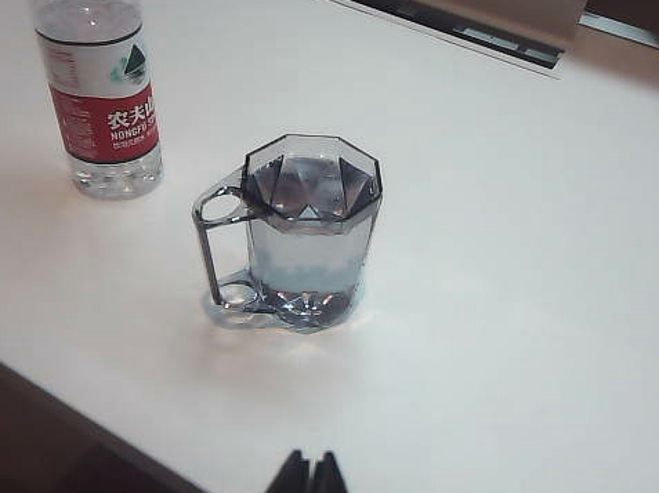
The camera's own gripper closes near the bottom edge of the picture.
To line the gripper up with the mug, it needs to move 3.7 cm left.
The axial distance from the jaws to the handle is 24.3 cm.
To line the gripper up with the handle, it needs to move 7.4 cm left.
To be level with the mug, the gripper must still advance 28.1 cm.
